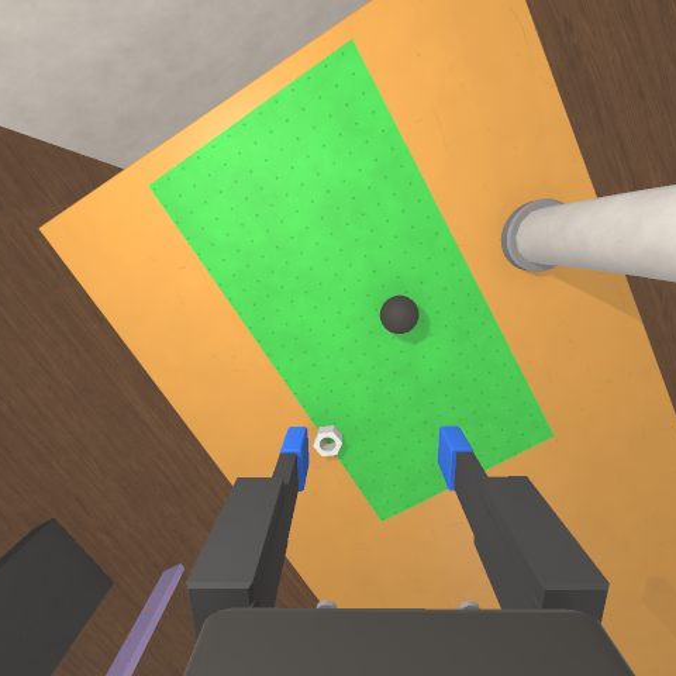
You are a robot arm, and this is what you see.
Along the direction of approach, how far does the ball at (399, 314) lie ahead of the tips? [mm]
275mm
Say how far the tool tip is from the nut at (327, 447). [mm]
377mm
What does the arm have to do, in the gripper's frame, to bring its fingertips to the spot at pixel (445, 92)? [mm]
102mm right; 280mm up; 326mm forward
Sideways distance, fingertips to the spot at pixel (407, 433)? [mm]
77mm right
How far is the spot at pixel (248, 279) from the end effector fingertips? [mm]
361mm
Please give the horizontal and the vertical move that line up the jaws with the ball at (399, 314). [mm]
49mm right; 16mm up
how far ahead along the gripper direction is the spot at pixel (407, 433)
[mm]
328mm
